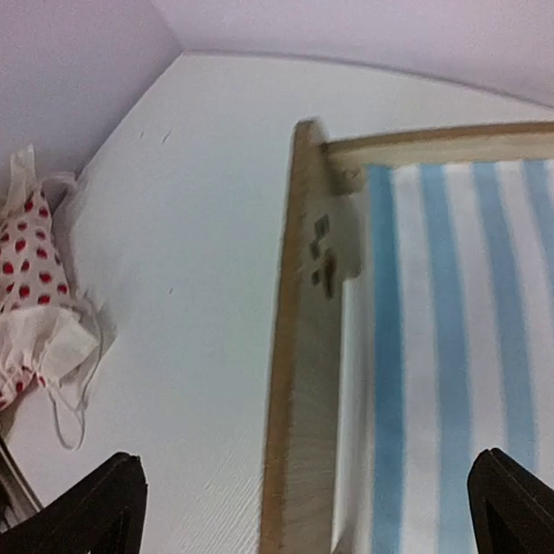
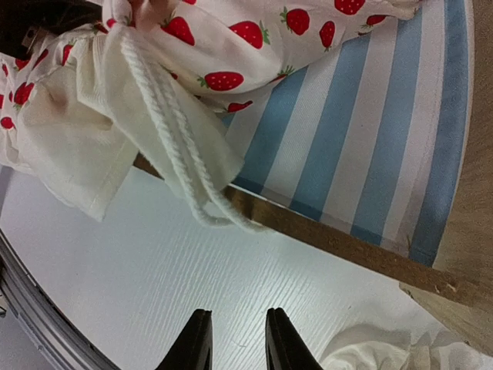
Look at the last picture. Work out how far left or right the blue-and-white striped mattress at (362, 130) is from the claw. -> right by 79 mm
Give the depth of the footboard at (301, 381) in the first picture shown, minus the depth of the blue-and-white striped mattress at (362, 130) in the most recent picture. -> 37 mm
